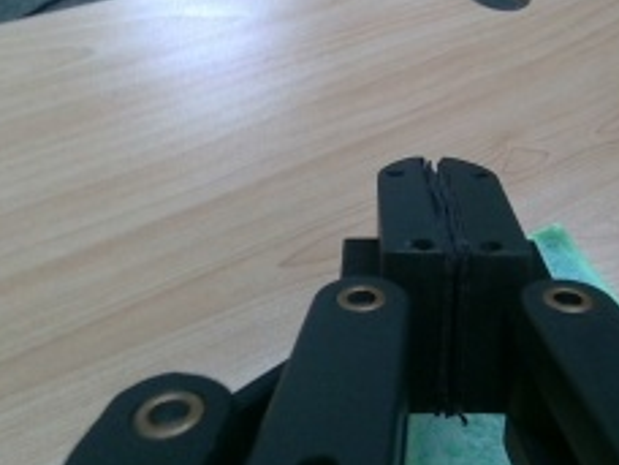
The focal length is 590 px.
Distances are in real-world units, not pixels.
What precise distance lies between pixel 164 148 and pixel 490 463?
0.207 m

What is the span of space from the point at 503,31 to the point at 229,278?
0.789 ft

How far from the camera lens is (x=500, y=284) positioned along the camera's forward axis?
8.6 cm

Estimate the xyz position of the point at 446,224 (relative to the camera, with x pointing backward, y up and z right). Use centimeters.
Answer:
(-9.8, 0.1, 2.3)

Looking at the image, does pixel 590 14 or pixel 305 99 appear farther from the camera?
pixel 590 14

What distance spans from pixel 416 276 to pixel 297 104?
0.246 metres

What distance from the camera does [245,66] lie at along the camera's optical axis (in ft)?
1.106

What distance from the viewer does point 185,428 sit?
64 millimetres

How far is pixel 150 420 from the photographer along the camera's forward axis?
0.065 meters

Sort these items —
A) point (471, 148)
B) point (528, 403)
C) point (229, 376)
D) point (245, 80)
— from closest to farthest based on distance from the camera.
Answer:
point (528, 403)
point (229, 376)
point (471, 148)
point (245, 80)

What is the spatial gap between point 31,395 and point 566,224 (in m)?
0.241

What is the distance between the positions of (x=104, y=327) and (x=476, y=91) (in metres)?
0.229

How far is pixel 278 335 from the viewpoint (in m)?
0.247

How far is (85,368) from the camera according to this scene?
0.239 metres

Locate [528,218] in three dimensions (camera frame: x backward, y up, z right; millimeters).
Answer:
(-280, 7, 108)

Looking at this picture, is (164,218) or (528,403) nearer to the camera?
(528,403)

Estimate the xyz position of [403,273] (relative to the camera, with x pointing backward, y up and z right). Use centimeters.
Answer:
(-8.8, -0.6, 1.4)

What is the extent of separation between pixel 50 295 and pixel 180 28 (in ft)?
0.577

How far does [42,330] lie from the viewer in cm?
24.8

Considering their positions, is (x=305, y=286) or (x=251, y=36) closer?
(x=305, y=286)

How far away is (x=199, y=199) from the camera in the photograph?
0.933 feet

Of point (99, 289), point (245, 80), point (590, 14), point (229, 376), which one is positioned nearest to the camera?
point (229, 376)

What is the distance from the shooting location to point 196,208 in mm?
282
